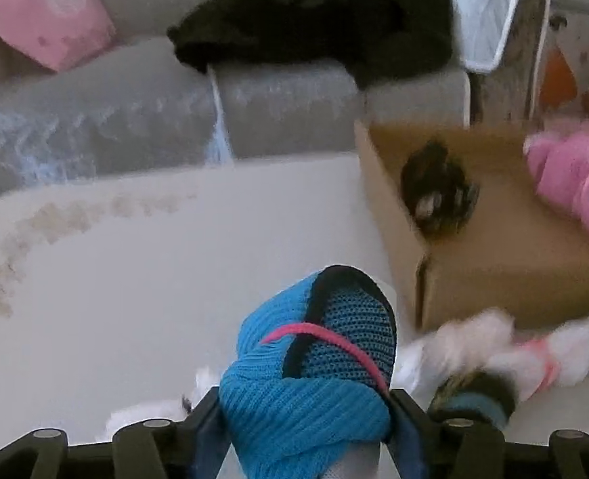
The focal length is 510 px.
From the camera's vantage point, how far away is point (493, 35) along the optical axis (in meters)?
1.013

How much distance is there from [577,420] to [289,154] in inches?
36.85

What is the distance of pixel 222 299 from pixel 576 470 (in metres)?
0.264

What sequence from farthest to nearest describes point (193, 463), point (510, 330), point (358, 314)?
point (510, 330) > point (358, 314) > point (193, 463)

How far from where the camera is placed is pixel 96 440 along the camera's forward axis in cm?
22.5

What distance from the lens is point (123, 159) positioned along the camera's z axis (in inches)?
41.41

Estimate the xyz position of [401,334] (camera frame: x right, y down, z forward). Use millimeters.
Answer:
(62, 54, 284)

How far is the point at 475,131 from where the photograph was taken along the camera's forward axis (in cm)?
44.7

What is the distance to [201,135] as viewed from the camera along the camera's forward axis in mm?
1058

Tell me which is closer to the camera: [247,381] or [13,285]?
[247,381]

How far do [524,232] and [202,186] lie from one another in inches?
10.83

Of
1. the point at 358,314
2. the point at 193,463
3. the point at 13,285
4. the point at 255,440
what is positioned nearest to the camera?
the point at 193,463

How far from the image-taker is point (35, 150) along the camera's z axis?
39.51 inches

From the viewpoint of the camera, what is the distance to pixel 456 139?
0.449 meters

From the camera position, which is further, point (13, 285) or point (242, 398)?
point (13, 285)

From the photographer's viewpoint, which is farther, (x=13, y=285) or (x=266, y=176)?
(x=266, y=176)

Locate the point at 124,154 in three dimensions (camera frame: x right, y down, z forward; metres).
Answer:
(-0.365, -0.187, 1.048)

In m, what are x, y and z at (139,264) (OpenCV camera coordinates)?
(-0.110, 0.017, 0.350)

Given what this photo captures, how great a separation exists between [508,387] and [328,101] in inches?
36.12

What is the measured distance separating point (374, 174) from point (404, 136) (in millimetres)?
96

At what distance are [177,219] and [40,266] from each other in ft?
0.380

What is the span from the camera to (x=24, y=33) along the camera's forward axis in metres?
1.114

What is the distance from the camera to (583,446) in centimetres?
8.0
